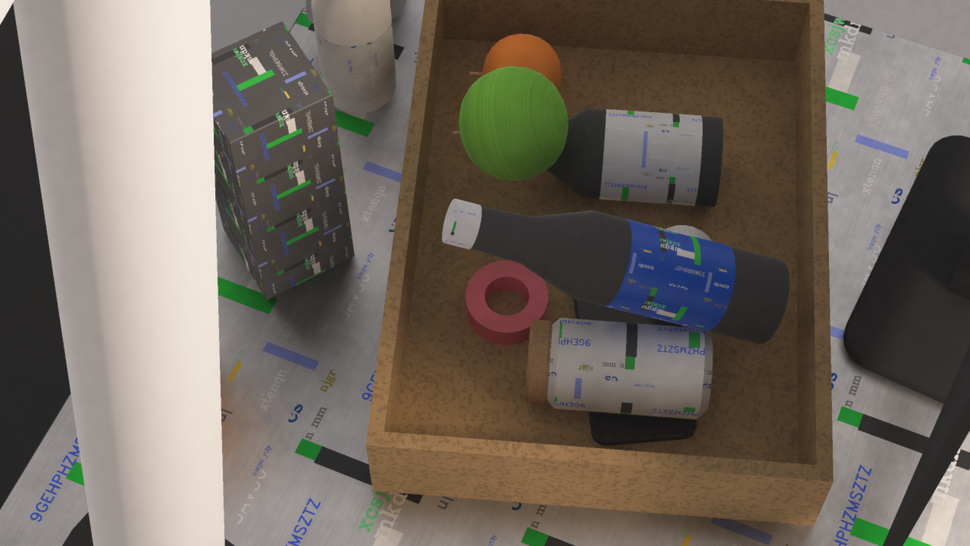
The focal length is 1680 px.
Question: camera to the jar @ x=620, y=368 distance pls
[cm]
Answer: 113

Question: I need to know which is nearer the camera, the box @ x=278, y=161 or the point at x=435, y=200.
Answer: box @ x=278, y=161

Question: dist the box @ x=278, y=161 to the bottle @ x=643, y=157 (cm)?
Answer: 27

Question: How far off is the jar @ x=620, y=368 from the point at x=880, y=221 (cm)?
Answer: 26

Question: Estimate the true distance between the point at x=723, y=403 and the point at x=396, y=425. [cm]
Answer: 23

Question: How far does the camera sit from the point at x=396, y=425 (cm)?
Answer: 117

